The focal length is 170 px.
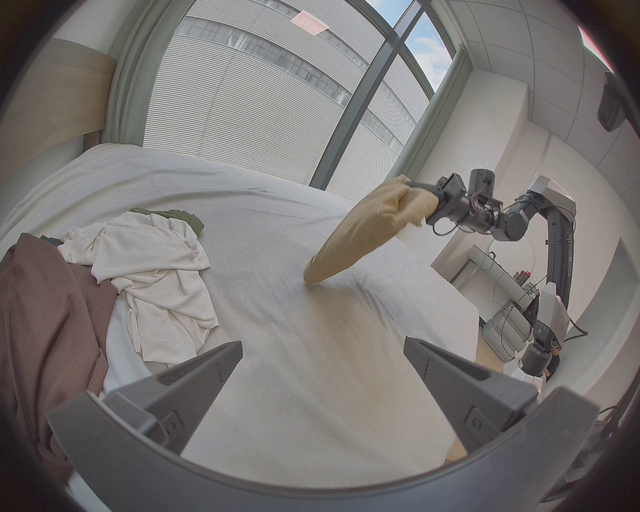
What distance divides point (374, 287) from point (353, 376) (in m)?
0.28

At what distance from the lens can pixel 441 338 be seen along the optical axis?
0.41 m

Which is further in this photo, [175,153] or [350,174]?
[350,174]

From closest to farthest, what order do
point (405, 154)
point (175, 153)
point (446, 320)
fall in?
point (446, 320) < point (175, 153) < point (405, 154)

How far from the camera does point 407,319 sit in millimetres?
418

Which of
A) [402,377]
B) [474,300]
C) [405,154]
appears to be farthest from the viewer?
[474,300]

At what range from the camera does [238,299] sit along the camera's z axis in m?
0.26

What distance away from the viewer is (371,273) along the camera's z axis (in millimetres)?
538

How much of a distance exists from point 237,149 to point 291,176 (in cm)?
48.1

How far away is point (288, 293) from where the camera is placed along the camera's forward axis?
324 mm

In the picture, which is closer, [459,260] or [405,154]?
[405,154]

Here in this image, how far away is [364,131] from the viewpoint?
50.33 inches

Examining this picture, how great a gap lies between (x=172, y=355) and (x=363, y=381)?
26.5 cm

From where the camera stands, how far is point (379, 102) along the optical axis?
1.14m

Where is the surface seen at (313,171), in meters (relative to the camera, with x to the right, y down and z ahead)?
(-0.055, -0.747, 1.415)

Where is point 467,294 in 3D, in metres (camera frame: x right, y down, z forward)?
(1.995, 0.513, 1.871)

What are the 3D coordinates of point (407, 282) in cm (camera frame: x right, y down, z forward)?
(33.1, 10.0, 61.1)

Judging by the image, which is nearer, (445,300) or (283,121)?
(445,300)

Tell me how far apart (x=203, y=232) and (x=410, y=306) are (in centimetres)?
58.9

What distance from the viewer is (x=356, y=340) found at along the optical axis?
30.1 centimetres

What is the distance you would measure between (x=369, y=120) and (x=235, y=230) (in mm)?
1515

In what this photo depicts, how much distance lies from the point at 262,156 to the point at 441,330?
4.622 feet

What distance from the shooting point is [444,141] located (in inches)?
58.69
